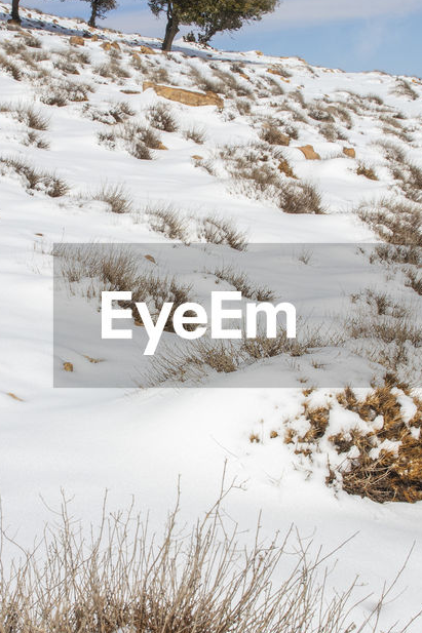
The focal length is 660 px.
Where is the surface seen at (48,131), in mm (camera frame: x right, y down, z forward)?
(-2949, -3364, 11849)

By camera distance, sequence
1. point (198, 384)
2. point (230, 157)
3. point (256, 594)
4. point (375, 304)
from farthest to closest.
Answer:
point (230, 157) → point (375, 304) → point (198, 384) → point (256, 594)

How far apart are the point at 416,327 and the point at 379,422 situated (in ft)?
7.95

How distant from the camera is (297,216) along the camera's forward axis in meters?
10.2

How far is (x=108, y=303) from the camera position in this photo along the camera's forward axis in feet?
18.9

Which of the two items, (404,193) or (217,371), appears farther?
(404,193)

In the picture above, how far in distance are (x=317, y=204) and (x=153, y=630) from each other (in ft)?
30.8

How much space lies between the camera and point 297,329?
5200mm

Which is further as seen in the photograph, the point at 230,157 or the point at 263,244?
the point at 230,157

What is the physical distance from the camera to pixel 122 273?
631cm

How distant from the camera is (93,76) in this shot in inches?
686

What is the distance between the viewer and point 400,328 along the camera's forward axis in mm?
5297

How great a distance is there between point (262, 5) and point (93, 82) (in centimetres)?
1793

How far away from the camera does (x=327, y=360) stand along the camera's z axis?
3.93 meters

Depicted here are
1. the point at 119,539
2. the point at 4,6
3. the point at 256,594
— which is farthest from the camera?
the point at 4,6

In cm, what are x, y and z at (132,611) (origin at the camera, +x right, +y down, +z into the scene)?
(-21, 78, 173)

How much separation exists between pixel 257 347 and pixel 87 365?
3.94 feet

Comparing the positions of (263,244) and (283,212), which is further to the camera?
(283,212)

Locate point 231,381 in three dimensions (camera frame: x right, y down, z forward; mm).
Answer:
(120, 380, 3896)

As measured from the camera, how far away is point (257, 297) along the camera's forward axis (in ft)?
21.5

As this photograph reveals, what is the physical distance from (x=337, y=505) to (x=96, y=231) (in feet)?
17.4

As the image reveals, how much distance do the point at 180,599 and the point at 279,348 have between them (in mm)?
3009

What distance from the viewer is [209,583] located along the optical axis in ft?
7.73
